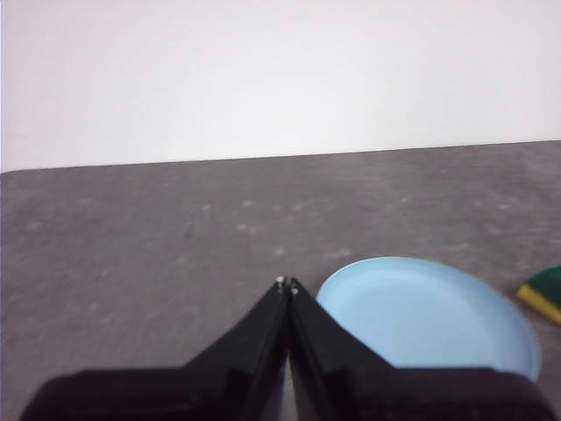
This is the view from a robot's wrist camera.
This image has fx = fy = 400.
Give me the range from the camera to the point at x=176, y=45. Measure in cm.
69.5 centimeters

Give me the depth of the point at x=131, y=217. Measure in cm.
59.6 centimeters

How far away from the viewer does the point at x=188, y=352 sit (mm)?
375 millimeters

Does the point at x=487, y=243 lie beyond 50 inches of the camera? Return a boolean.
false

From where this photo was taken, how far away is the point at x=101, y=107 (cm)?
71.8 centimeters

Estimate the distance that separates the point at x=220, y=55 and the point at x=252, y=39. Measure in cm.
6.5 centimeters

